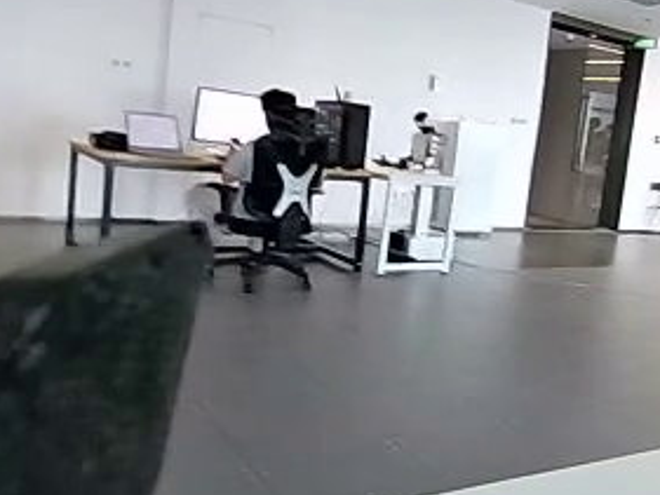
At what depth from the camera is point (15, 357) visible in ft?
0.206

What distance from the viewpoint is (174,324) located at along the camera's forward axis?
9.3 cm

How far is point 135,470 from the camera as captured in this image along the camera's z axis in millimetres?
83

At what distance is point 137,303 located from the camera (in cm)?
8.1

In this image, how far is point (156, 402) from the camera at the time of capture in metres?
0.087

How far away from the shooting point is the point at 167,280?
9.0 cm

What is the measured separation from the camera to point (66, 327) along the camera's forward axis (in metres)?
0.068
